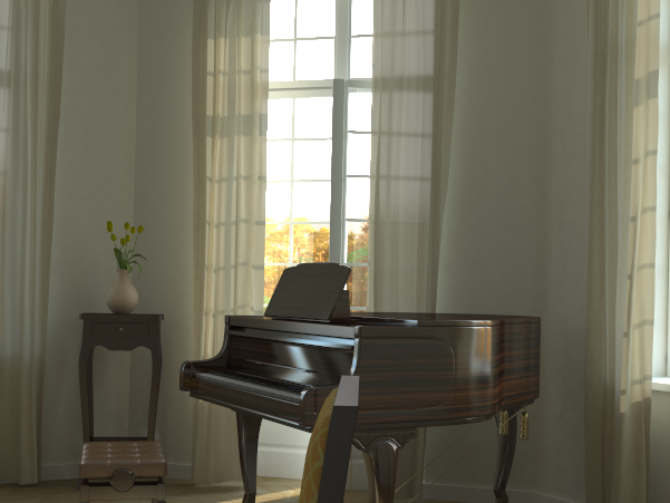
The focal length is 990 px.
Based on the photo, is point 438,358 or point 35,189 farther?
point 35,189

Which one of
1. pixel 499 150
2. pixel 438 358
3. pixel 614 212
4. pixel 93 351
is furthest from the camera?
pixel 93 351

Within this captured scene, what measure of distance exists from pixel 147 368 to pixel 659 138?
3659 mm

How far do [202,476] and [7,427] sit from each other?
50.5 inches

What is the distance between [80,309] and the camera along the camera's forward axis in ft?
22.0

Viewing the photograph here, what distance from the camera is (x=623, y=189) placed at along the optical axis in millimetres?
5165

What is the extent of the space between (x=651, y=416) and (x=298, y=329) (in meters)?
2.03

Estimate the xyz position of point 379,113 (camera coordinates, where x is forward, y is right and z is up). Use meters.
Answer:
(6.17, 0.28, 0.86)

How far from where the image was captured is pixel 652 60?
5.10 metres

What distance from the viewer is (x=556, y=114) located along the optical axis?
600 centimetres

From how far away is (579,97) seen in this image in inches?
230

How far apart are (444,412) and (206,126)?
3086 millimetres

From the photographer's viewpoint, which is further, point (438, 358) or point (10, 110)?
point (10, 110)

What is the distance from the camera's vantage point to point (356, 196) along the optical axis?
6.52m

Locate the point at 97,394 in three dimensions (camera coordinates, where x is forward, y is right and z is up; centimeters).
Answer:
(675, -162, -98)

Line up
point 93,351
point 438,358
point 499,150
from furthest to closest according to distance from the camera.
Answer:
point 93,351 → point 499,150 → point 438,358

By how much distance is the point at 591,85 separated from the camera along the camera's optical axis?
5.44 metres

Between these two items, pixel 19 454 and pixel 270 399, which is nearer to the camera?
pixel 270 399

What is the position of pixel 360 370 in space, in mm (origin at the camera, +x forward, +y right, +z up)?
(4051, 106, -491)

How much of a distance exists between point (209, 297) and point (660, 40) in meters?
3.19

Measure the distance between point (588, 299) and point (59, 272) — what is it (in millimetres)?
3479

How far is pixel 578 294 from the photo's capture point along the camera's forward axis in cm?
576

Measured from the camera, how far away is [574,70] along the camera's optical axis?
19.3 feet
